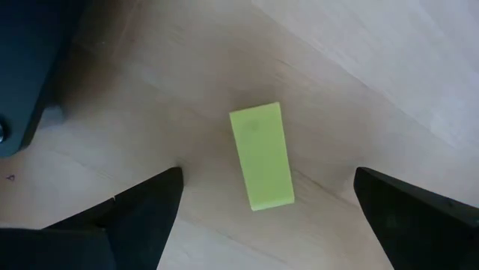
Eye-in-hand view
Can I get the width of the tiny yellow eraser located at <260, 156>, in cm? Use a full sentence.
To fit around the tiny yellow eraser located at <260, 156>, the fingers should spread 2.1 centimeters.

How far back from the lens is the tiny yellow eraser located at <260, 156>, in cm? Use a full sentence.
The tiny yellow eraser located at <260, 156> is at a depth of 10.7 centimeters.

